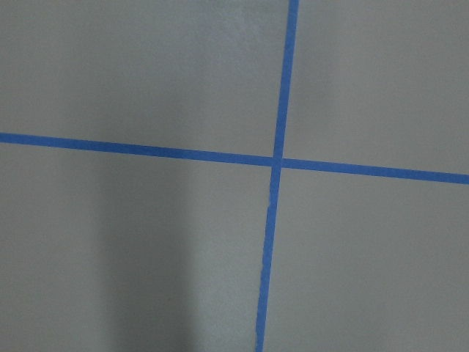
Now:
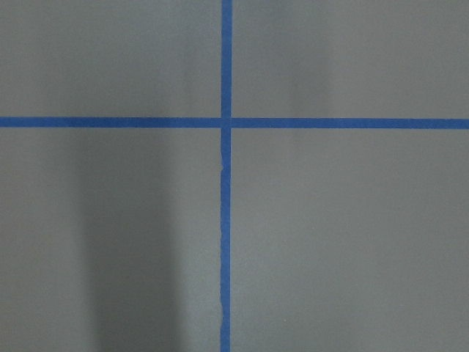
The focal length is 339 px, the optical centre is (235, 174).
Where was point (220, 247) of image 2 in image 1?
[261, 277]
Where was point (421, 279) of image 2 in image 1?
[445, 324]
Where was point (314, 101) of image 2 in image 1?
[360, 149]
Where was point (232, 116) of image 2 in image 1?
[284, 156]
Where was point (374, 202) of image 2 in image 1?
[407, 247]
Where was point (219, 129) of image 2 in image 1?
[269, 167]
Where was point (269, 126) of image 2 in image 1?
[316, 169]
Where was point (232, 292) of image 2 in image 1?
[267, 321]
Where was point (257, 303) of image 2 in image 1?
[290, 334]
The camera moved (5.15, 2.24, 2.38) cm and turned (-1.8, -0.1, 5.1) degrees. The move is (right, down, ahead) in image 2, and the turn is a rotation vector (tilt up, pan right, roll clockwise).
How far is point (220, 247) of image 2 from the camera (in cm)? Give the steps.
Same point in image 1: (261, 277)
Lens distortion: small
Corrected for the turn = (261, 277) rotated by (1.8, 0.1, -5.1) degrees = (270, 263)
Shift in x = 270 - 220 = 50 px
Pixels from centre = 270 - 235 = 35 px
Depth = (focal length * move right - pixels from centre * move ahead) / shift = (339 * 5.15 - 35 * 2.38) / 50 = (1745.85 - 83.3) / 50 = 1662.55 / 50 = 33.3 cm
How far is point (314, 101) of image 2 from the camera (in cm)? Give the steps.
Same point in image 1: (360, 149)
Lens distortion: small
Corrected for the turn = (360, 149) rotated by (1.8, 0.1, -5.1) degrees = (358, 127)
Shift in x = 358 - 314 = 44 px
Pixels from centre = 358 - 235 = 123 px
Depth = (focal length * move right - pixels from centre * move ahead) / shift = (339 * 5.15 - 123 * 2.38) / 44 = (1745.85 - 292.74) / 44 = 1453.11 / 44 = 33.0 cm
